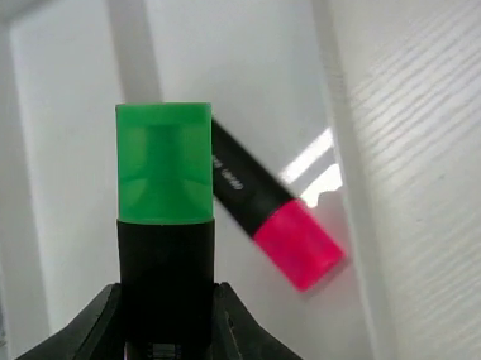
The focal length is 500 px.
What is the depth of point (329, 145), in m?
0.22
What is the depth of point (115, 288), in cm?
13.8
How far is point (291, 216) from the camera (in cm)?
21.0
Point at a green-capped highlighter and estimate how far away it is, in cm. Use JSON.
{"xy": [165, 138], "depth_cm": 11.8}
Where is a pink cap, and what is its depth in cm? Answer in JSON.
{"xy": [291, 238], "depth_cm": 20.9}
